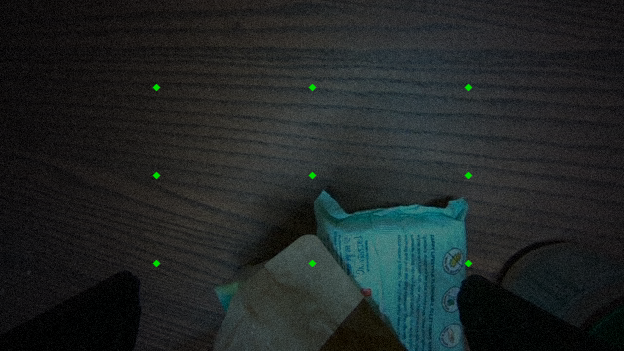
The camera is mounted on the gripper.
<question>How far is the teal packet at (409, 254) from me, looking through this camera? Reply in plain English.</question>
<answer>The z-distance from the camera to the teal packet at (409, 254) is 5.8 inches.</answer>
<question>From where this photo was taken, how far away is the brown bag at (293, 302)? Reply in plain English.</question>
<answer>The depth at the brown bag at (293, 302) is 5.6 inches.</answer>
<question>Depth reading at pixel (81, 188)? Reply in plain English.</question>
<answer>The distance from the camera to pixel (81, 188) comes out to 8.0 inches.</answer>
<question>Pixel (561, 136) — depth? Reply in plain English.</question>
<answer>Pixel (561, 136) sits 6.4 inches from the camera.</answer>
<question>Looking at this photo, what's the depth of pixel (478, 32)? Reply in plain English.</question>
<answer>Pixel (478, 32) sits 6.5 inches from the camera.</answer>
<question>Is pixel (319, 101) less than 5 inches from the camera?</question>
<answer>No</answer>
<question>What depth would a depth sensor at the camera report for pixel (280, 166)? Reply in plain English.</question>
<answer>In this image, the depth of pixel (280, 166) is roughly 7.2 inches.</answer>
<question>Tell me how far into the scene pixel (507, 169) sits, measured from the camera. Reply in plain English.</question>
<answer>From the viewpoint of this photo, pixel (507, 169) is 6.6 inches away.</answer>
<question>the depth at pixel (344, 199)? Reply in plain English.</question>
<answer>The camera sees pixel (344, 199) at a depth of 7.1 inches.</answer>
